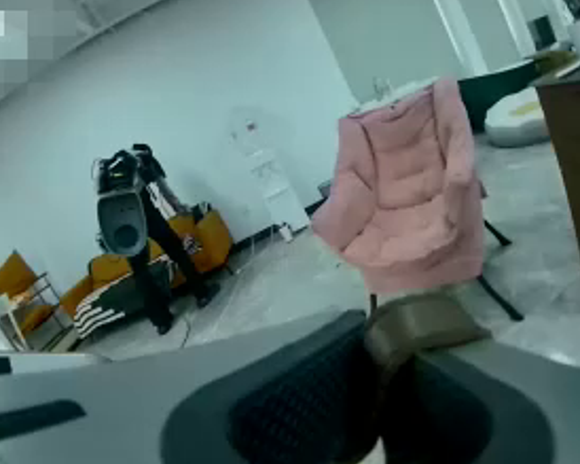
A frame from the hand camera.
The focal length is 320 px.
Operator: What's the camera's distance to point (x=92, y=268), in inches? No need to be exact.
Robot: 135
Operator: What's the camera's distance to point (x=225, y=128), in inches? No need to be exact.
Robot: 124
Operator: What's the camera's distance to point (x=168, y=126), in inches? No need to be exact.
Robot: 123
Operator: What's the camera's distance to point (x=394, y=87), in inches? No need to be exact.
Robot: 123
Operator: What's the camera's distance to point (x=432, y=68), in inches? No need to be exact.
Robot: 122
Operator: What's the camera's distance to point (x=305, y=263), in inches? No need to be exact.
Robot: 94
